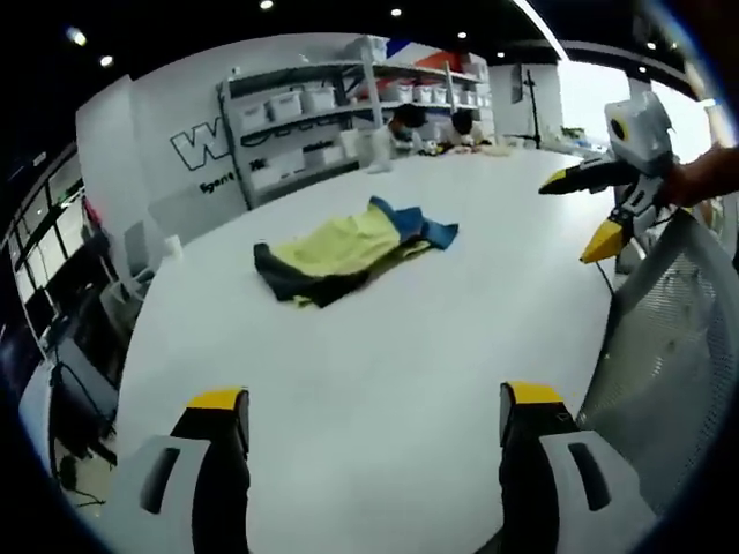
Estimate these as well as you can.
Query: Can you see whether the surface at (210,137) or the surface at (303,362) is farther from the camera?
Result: The surface at (210,137).
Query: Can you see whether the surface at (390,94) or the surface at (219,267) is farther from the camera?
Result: The surface at (390,94).
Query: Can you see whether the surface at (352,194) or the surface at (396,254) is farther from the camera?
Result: The surface at (352,194).
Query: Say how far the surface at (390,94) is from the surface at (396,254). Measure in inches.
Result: 120.9 inches.
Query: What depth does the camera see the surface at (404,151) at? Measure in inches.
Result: 66.3 inches.
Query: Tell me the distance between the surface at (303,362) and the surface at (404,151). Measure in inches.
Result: 70.8 inches.
